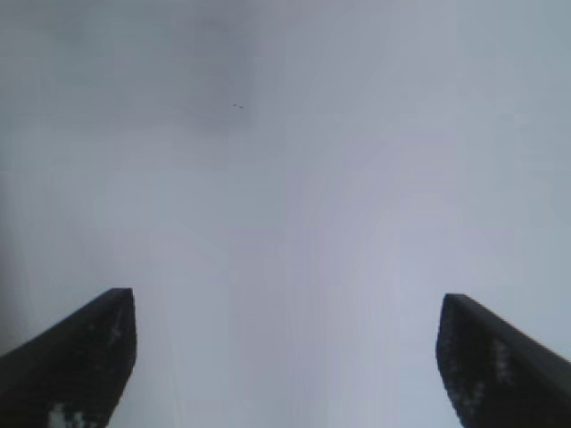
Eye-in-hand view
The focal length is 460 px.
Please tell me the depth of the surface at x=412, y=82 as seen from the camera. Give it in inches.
10.9
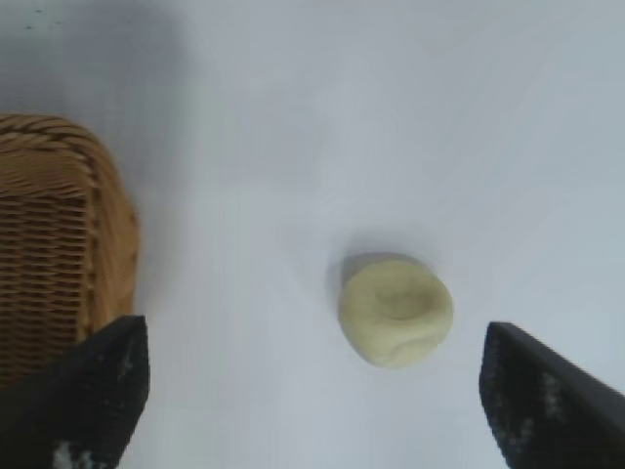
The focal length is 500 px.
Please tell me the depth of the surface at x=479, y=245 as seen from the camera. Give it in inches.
11.3
